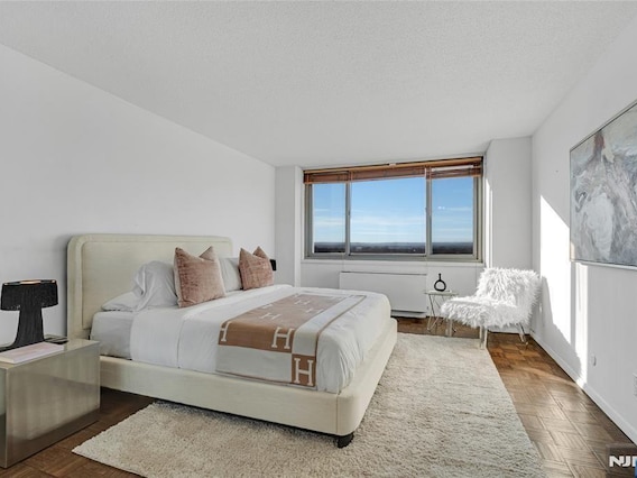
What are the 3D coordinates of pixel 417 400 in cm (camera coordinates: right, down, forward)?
(74, 119, 251)

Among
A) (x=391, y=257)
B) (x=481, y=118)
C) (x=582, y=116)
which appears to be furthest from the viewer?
(x=391, y=257)

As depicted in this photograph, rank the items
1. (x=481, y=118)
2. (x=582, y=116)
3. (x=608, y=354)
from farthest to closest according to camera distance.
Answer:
(x=481, y=118) → (x=582, y=116) → (x=608, y=354)

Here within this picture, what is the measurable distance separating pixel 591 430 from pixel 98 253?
3.74 metres

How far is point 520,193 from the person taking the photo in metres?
4.40

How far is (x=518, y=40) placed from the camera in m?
2.23

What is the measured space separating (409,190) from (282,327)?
13.7ft

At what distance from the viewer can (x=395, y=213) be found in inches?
230

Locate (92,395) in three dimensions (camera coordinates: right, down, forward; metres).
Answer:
(-1.49, 1.03, 2.24)

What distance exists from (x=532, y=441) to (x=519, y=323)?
7.02 ft

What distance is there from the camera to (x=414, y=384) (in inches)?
109

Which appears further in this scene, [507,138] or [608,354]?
[507,138]

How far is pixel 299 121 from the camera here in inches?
149

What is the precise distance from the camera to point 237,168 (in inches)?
195

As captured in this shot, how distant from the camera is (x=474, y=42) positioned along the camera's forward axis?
224 cm

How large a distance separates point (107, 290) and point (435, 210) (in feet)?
15.4

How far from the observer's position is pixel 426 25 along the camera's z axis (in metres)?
2.07

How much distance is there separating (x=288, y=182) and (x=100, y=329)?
3.93m

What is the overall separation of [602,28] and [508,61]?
0.53 meters

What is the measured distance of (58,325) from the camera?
2.65 metres

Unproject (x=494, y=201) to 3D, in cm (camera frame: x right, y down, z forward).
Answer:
(235, -50, 452)

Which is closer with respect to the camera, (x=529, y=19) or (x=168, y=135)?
(x=529, y=19)

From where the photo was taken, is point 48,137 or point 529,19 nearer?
point 529,19
